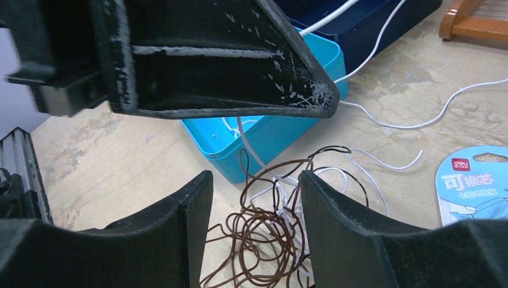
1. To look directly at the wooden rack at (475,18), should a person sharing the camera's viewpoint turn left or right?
Right.
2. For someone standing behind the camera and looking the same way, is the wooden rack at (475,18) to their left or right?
Right.
